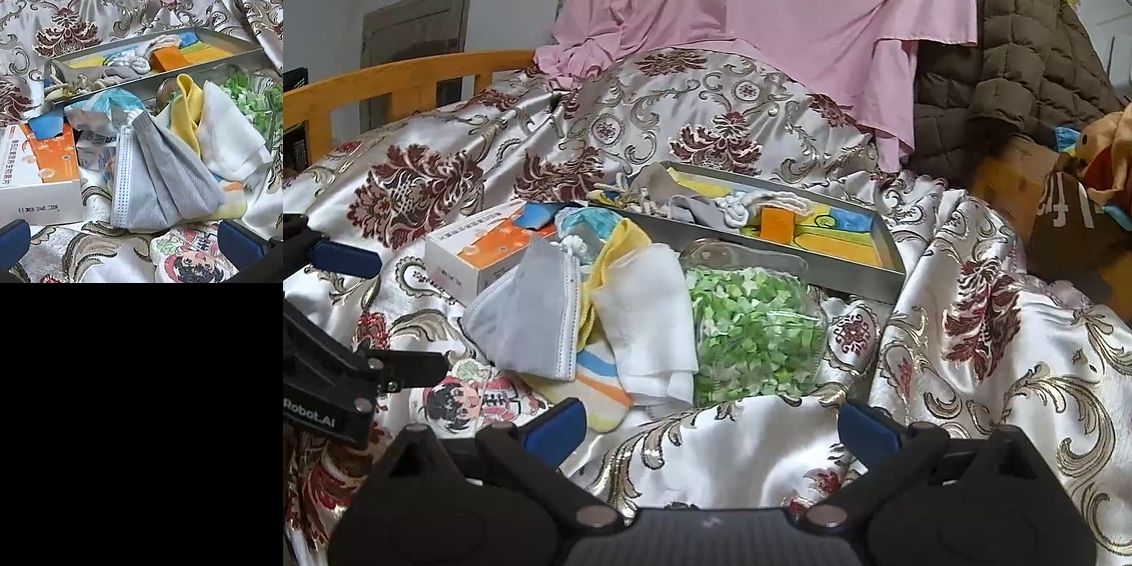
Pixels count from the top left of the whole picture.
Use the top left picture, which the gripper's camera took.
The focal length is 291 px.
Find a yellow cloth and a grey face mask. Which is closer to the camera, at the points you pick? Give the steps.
Yellow cloth: pixel (188, 110), depth: about 24.3 cm
Grey face mask: pixel (159, 179), depth: about 21.1 cm
Comparison: 21.1 < 24.3
Answer: grey face mask
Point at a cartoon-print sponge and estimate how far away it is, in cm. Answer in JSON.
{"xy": [192, 267], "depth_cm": 17.8}
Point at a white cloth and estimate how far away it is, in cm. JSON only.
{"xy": [229, 133], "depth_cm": 26.3}
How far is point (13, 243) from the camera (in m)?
0.120
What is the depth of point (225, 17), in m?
0.582
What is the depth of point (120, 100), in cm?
29.6
